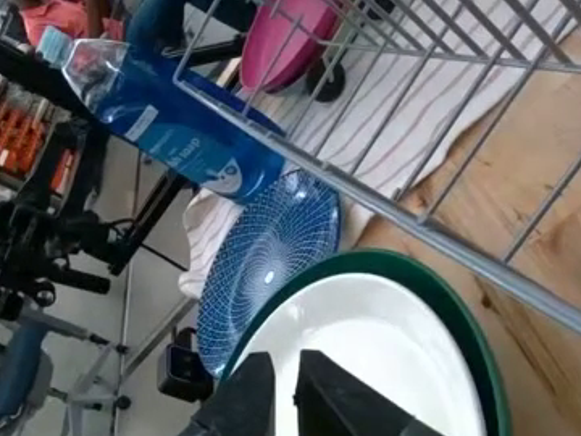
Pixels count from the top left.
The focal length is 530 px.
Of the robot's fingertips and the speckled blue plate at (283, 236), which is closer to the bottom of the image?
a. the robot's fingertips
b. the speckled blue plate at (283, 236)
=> a.
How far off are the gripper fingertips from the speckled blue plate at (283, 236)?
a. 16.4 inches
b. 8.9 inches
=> a.
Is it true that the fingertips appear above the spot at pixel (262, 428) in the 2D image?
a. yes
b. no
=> a.
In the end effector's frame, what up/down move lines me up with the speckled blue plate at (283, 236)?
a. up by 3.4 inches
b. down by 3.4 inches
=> b.
